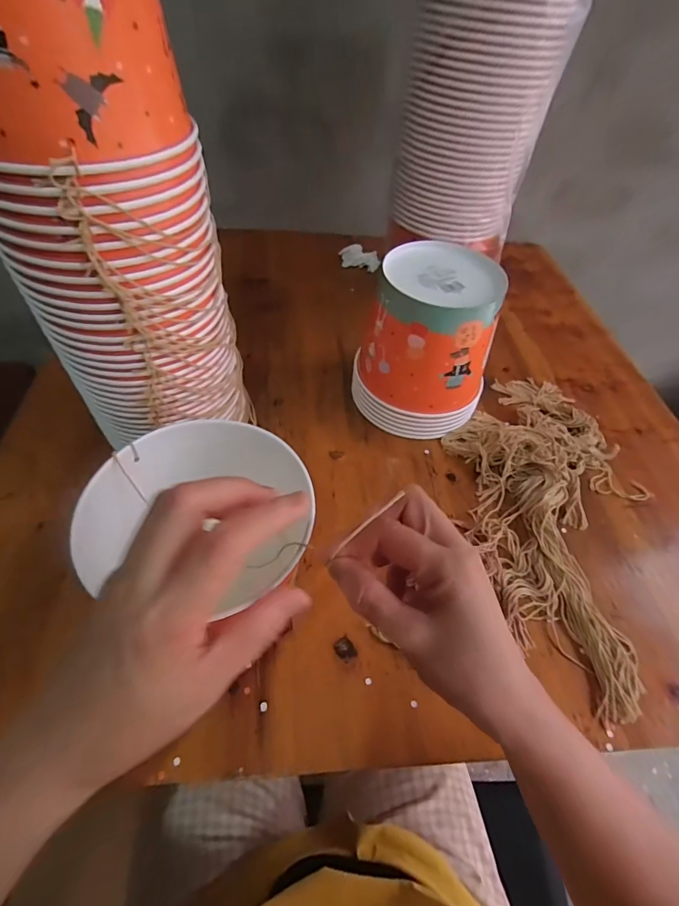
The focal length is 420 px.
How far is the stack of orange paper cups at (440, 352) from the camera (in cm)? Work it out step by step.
Endpoints: (451, 242), (402, 437)
Actual size ≈ 23.9 cm
Apparent size = √((451 - 402)² + (437 - 242)²) = 201 px
Depth = focal length · actual size / apparent size = 420 · 23.9 / 201 = 49.9 cm
